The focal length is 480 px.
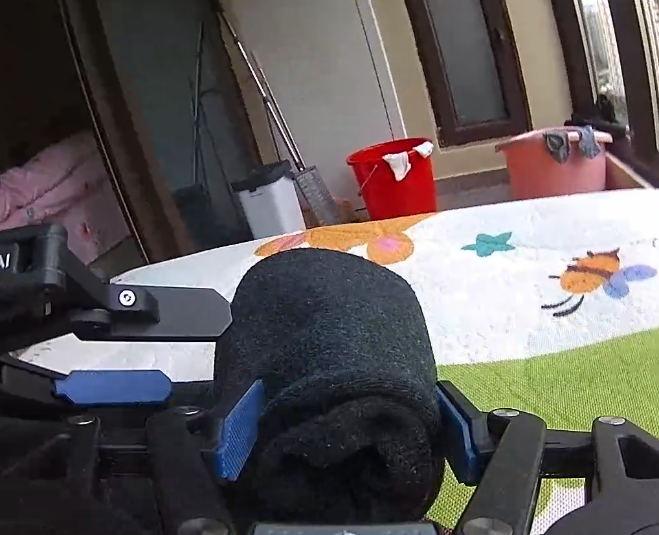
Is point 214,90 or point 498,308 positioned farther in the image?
point 214,90

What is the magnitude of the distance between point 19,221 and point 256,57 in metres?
1.25

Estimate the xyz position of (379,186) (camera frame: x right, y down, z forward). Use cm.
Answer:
(18.5, -30.4, 180.2)

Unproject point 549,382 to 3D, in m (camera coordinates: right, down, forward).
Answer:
(0.105, 0.054, 0.211)

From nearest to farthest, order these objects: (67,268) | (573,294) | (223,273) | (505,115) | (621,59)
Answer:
1. (67,268)
2. (573,294)
3. (223,273)
4. (621,59)
5. (505,115)

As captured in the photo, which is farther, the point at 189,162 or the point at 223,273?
the point at 189,162

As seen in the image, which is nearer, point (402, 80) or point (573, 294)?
point (573, 294)

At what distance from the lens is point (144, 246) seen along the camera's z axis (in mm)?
1510

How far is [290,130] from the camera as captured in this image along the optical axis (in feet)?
7.09

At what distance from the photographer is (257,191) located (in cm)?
172.1

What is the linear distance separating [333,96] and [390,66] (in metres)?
0.29

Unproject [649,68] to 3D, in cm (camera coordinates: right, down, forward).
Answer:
(95.3, -60.6, 113.6)

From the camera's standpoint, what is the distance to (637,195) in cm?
37.0

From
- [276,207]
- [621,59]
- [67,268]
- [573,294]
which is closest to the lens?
[67,268]

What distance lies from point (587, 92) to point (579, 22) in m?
0.31

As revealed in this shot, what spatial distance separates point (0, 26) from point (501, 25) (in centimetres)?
240.2

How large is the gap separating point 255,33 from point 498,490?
2273mm

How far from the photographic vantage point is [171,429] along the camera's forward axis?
0.286 ft

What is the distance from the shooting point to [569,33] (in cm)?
172.1

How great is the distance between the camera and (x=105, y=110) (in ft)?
4.46

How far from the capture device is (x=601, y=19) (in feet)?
4.85

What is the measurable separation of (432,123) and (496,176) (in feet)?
1.23

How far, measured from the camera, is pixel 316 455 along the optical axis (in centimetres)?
11.3
